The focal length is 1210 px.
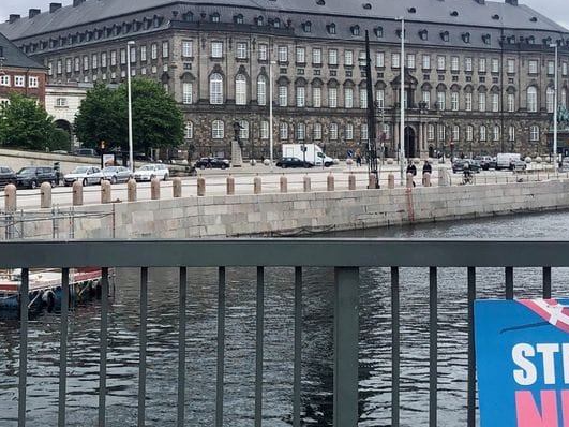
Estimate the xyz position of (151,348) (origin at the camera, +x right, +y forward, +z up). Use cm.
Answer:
(-285, 2573, -288)

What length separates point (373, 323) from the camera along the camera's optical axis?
29.2 metres

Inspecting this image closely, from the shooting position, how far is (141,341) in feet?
16.3

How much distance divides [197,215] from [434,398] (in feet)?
156

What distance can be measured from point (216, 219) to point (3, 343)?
90.6 feet

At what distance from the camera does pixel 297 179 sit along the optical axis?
80.1 m

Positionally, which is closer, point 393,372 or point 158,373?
point 393,372

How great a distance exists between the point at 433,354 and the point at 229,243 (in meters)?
0.95

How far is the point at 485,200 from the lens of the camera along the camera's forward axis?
246ft

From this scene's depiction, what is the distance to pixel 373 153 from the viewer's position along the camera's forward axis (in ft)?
255

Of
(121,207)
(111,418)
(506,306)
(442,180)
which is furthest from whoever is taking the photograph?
(442,180)

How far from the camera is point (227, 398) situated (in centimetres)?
2104

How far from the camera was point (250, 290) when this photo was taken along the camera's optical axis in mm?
34465

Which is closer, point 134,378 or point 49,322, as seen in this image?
point 134,378

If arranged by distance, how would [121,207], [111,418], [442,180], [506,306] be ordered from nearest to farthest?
[506,306]
[111,418]
[121,207]
[442,180]

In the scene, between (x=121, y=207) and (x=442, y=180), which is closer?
(x=121, y=207)

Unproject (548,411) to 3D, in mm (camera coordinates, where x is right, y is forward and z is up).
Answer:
(1003, 4660, -754)

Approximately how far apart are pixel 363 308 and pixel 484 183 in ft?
161

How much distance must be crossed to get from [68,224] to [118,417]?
23.6 metres

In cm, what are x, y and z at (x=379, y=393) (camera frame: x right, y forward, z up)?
(165, 2110, -312)

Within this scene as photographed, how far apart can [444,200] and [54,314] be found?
43.5 meters

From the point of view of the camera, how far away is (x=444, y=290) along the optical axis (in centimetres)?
3632

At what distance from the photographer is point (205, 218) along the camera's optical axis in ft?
174
